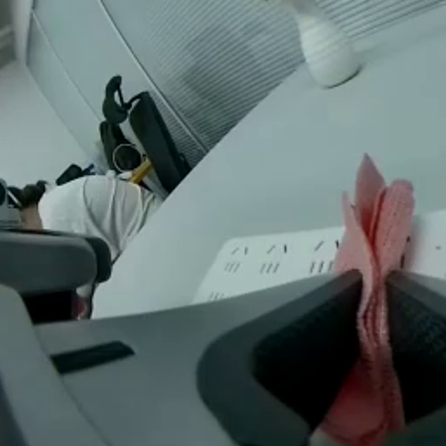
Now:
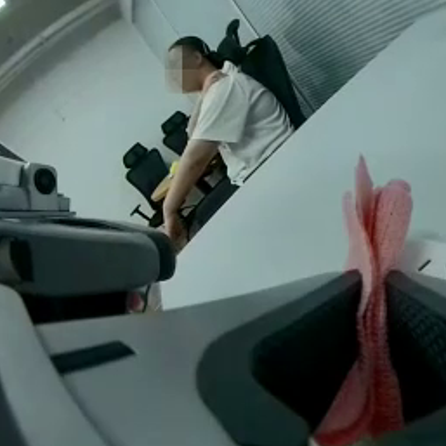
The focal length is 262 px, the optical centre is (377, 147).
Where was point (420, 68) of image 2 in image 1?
[286, 114]
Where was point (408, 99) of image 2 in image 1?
[270, 142]
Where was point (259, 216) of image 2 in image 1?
[154, 252]
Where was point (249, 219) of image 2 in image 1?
[146, 257]
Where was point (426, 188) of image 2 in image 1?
[265, 209]
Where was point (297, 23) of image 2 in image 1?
[191, 69]
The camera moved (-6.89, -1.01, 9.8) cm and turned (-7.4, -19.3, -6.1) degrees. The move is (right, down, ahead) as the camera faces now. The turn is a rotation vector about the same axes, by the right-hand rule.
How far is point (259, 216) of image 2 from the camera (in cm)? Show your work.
Same point in image 1: (154, 252)
Lens distortion: too large to triangulate
Estimated depth: about 32.8 cm
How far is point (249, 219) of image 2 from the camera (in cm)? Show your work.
Same point in image 1: (146, 257)
Lens distortion: too large to triangulate
Estimated depth: about 33.8 cm
